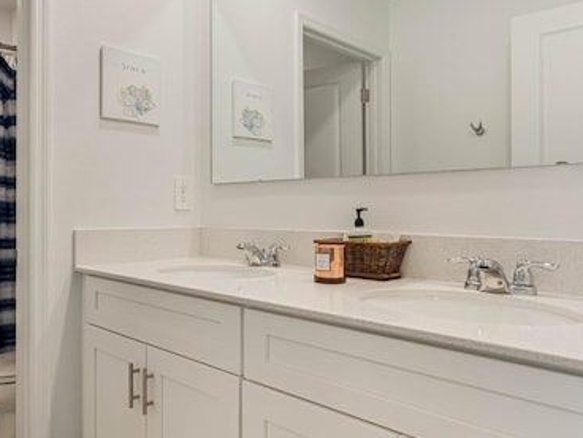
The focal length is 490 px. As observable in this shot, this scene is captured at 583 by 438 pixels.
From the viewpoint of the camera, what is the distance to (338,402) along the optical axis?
3.03 ft

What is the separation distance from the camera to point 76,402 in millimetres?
1591

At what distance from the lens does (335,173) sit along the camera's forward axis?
161 centimetres

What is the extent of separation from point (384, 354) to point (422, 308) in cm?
41

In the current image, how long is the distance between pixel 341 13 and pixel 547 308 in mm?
1049

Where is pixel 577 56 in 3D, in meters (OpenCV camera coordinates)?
(0.64, -0.37, 1.20)

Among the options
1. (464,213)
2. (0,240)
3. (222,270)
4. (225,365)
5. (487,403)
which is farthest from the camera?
(0,240)

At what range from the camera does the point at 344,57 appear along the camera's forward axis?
159 centimetres

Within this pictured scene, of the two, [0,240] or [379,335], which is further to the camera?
[0,240]

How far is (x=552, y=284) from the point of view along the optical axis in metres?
1.21

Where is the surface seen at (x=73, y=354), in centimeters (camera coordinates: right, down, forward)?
(-73, 46, 159)

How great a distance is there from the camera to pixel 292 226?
173 centimetres

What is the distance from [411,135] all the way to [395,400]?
824 mm

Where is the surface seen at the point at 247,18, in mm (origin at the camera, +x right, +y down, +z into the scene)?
(-172, -762, 1871)

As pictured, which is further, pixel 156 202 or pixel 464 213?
pixel 156 202

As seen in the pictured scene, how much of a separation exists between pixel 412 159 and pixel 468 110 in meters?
0.19

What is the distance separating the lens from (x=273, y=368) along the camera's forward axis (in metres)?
1.03

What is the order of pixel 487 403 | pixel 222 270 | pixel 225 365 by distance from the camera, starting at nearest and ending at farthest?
pixel 487 403 → pixel 225 365 → pixel 222 270

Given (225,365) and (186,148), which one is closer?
(225,365)

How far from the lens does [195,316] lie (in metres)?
1.20

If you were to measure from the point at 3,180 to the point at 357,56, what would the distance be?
1.85 meters

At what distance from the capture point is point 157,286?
1284 millimetres

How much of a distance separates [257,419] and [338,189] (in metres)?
0.80
